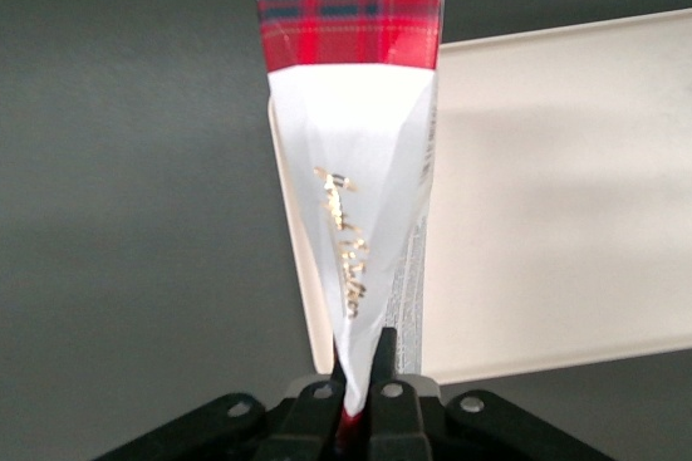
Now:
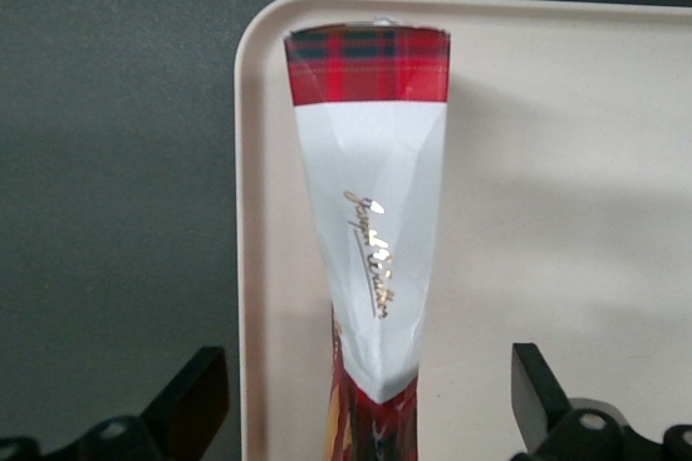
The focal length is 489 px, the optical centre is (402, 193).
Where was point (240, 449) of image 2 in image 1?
[309, 345]
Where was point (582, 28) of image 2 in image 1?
[459, 55]
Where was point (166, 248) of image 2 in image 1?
[245, 228]
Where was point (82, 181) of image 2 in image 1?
[190, 198]
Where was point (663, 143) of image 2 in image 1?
[522, 111]
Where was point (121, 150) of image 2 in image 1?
[209, 175]
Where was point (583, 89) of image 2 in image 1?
[468, 90]
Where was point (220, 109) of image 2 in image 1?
[263, 141]
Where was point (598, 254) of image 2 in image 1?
[498, 183]
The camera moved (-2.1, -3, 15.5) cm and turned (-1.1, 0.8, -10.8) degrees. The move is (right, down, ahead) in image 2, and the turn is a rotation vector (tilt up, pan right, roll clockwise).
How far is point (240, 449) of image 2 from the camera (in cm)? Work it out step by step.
In image 1: (309, 345)
Lens distortion: small
Without the rotation = (309, 345) rotated by (1.1, -0.8, 10.8) degrees = (277, 315)
Parallax in y = 315 − 449 = -134 px
Pixels from centre = 315 − 193 = 122 px
Depth = (focal length × move down − pixels from centre × move ahead) / parallax = (489 × (-3) − 122 × 15.5) / (-134) = (-1467 − 1891) / (-134) = -3358 / (-134) = 25.1 cm
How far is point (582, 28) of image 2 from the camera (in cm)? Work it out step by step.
In image 1: (459, 55)
Lens distortion: small
Without the rotation = (459, 55) rotated by (1.1, -0.8, 10.8) degrees = (478, 58)
Parallax in x = 478 − 582 = -104 px
Pixels from centre = 478 − 402 = 76 px
Depth = (focal length × move right − pixels from centre × move ahead) / parallax = (489 × (-2.1) − 76 × 15.5) / (-104) = (-1026.9 − 1178) / (-104) = -2204.9 / (-104) = 21.2 cm
